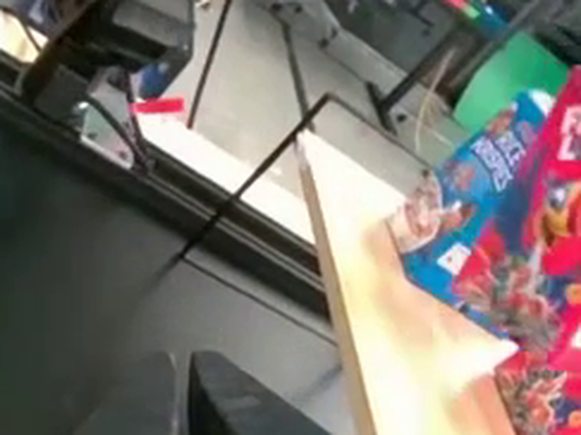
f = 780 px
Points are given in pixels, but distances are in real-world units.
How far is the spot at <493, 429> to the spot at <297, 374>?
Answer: 22.1 centimeters
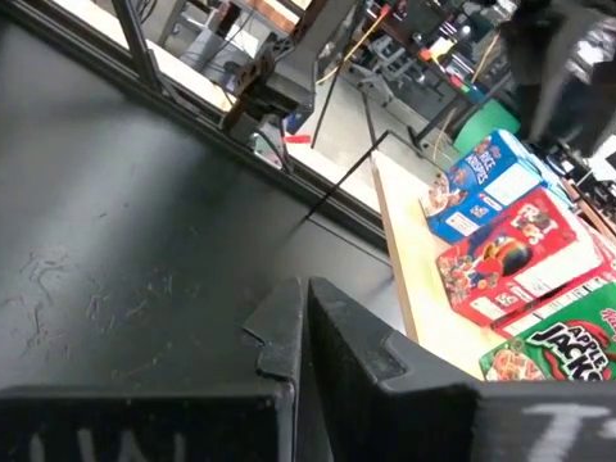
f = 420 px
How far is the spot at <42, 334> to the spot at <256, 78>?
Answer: 41.0 centimeters
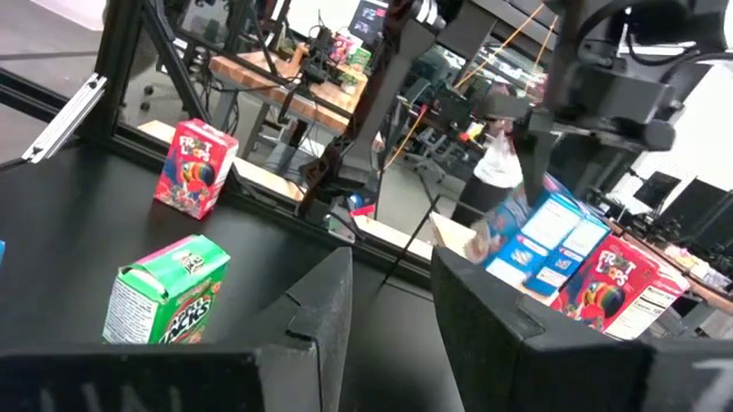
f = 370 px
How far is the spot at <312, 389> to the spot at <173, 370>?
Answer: 3.0 centimeters
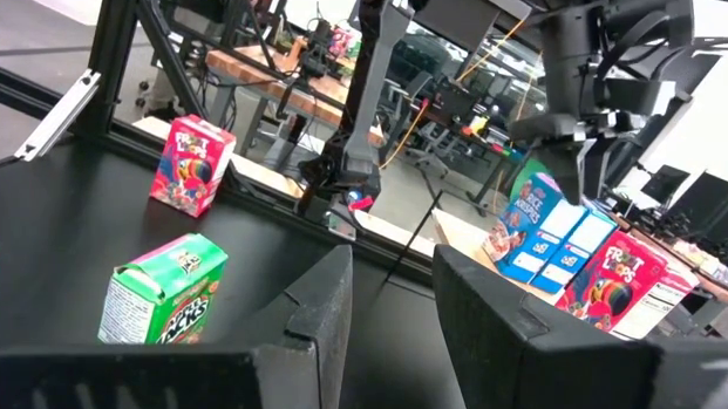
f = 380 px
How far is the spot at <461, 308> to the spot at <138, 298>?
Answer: 22.6 centimeters
